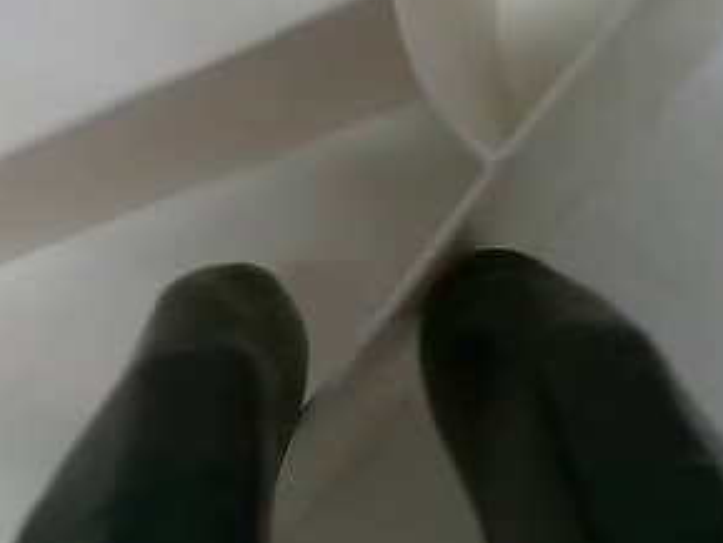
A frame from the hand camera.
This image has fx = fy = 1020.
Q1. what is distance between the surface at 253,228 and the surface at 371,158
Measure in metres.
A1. 0.017 m

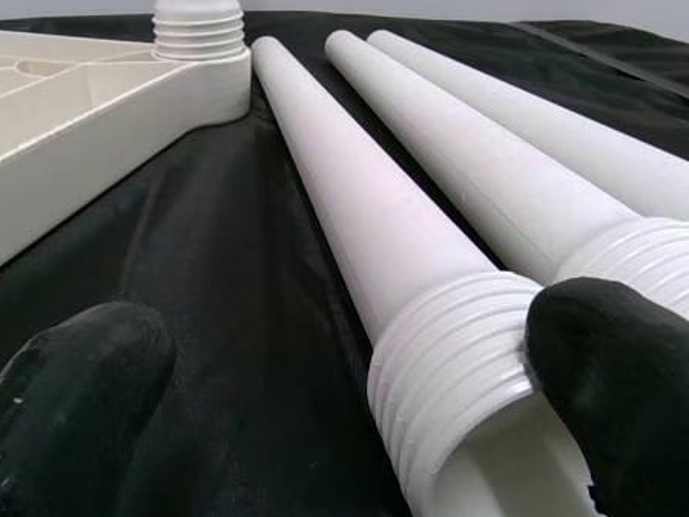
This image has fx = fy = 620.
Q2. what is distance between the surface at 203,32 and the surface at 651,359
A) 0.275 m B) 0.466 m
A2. A

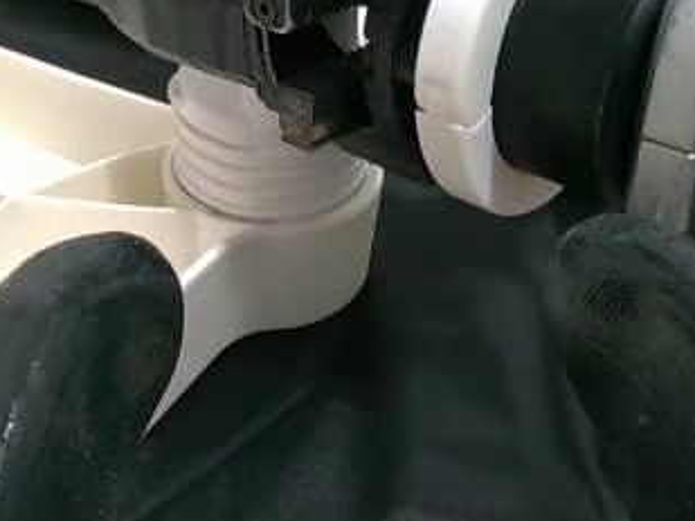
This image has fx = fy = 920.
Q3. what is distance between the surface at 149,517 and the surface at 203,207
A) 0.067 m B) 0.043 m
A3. A

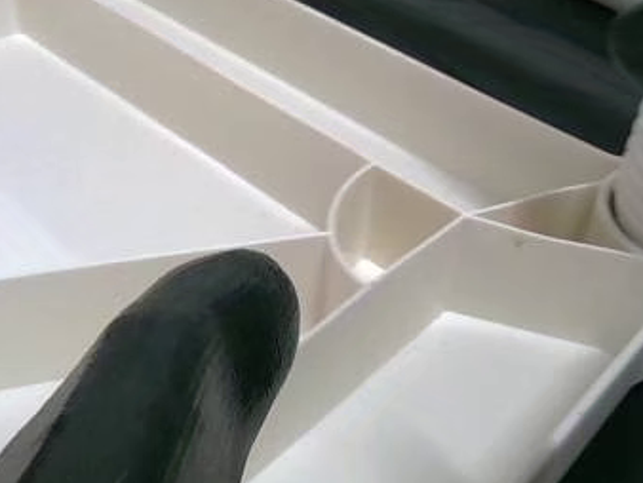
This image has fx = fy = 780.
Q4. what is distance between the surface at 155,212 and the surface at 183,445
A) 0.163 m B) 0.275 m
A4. A

